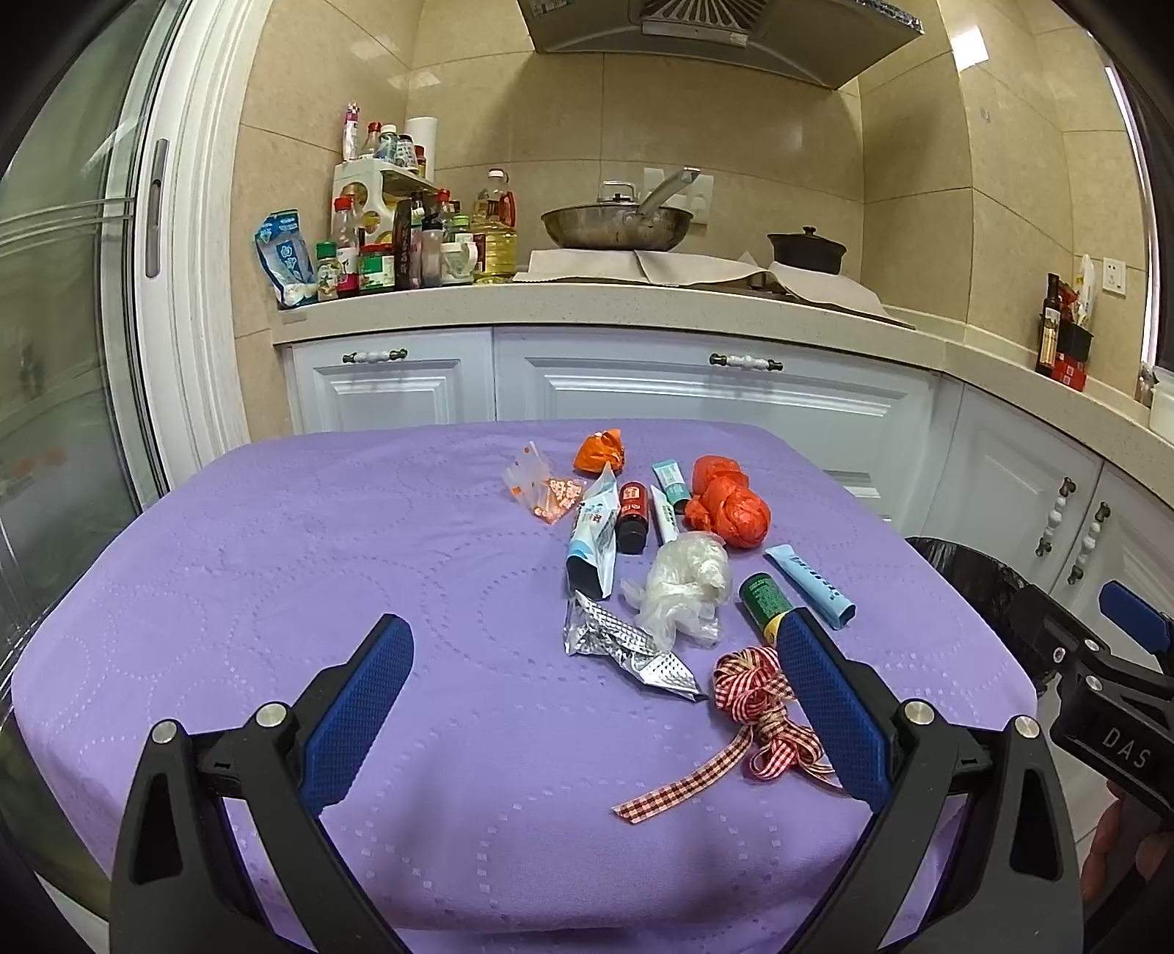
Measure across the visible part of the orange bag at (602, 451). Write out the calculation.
Physical size ~ 4.5 cm
Endpoints: (577, 454), (623, 449)
Apparent size = sqrt((623 - 577)**2 + (454 - 449)**2) = 46 px
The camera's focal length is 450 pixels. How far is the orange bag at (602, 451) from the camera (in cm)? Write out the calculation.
Distance from the camera = focal length * physical size / apparent size = 450 * 4.5 / 46 = 44.0 cm
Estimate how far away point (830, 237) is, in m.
1.013
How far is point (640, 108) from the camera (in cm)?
87.6
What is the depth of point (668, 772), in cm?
16.6
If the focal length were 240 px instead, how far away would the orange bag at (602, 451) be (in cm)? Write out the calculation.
Distance from the camera = focal length * physical size / apparent size = 240 * 4.5 / 46 = 23.5 cm
